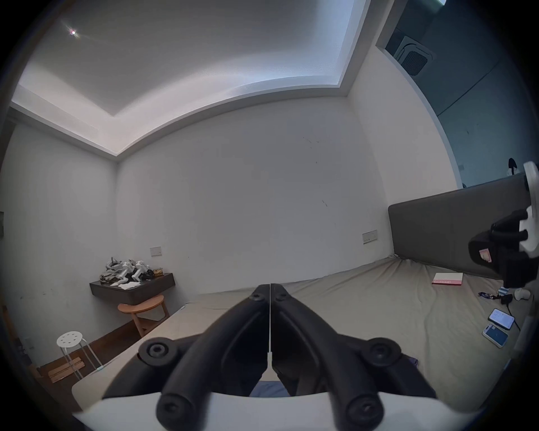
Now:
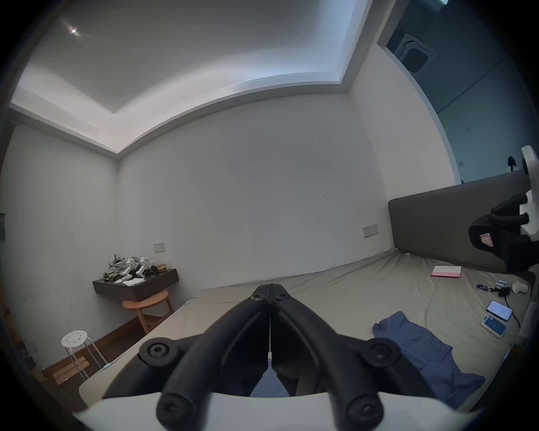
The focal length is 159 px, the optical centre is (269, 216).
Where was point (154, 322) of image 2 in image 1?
[149, 326]
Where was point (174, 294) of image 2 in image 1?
[170, 299]
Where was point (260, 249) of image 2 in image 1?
[257, 255]
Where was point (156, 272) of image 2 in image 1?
[152, 277]
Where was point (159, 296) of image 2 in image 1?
[154, 301]
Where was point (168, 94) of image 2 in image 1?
[168, 97]
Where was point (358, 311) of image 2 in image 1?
[356, 320]
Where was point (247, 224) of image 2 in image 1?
[244, 230]
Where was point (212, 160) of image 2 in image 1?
[210, 164]
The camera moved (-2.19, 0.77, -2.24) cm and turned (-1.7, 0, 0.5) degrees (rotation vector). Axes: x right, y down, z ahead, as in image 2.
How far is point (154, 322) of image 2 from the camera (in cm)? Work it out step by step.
Same point in image 1: (149, 326)
Lens distortion: too large to triangulate
Estimated depth ≈ 125.0 cm
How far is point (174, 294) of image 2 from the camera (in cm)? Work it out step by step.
Same point in image 1: (170, 299)
Lens distortion: too large to triangulate
Estimated depth ≈ 145.0 cm
